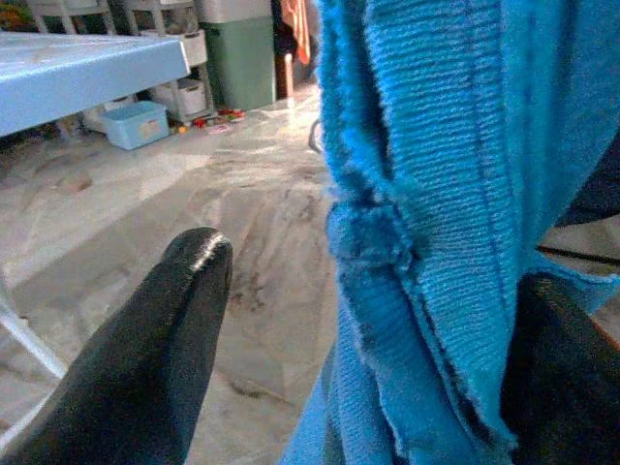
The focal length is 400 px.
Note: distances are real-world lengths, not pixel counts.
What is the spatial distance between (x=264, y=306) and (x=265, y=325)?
71 mm

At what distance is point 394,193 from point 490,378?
3.8 centimetres

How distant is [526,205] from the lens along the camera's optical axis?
0.226ft

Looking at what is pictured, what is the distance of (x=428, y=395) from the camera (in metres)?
0.071

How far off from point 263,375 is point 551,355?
0.929 meters

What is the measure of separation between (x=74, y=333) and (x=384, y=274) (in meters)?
1.202

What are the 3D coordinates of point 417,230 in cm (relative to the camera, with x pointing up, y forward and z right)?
(0.0, 6.4, 1.6)

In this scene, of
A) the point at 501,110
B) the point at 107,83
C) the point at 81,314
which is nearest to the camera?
the point at 501,110

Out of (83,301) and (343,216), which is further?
(83,301)

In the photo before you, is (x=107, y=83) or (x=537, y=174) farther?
(x=107, y=83)

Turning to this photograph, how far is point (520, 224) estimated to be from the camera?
0.225 feet

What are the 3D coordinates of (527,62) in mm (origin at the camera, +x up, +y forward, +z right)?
(26, 60, 33)

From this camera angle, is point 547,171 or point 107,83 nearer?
point 547,171

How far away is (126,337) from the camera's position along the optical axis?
2.41 inches

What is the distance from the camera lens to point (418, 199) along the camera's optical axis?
0.206ft

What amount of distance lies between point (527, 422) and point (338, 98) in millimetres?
67

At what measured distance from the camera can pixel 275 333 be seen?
1.025 m

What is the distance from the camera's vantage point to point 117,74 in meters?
0.423

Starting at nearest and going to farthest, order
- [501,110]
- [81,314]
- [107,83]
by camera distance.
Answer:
1. [501,110]
2. [107,83]
3. [81,314]

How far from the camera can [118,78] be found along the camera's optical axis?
42.7cm

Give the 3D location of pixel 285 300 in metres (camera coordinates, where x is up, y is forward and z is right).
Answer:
(-0.198, 1.122, -0.087)

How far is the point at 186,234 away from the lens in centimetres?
9.3

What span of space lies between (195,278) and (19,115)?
0.394 metres
